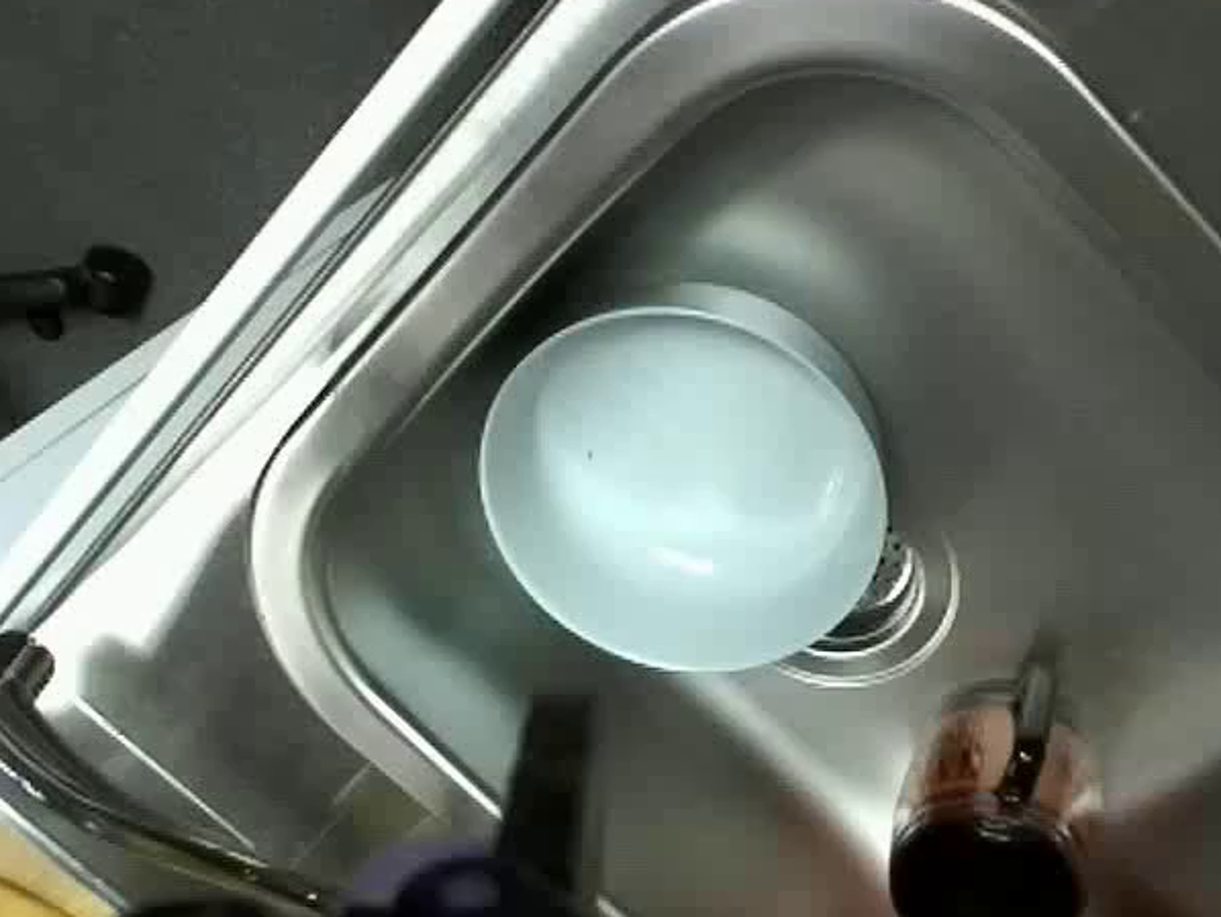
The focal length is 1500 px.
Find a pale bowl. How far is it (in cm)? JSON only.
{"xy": [682, 491], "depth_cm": 71.1}
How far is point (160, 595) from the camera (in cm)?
64.2
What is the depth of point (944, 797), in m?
0.681
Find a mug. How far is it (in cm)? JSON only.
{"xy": [997, 838], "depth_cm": 65.4}
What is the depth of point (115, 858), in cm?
67.9
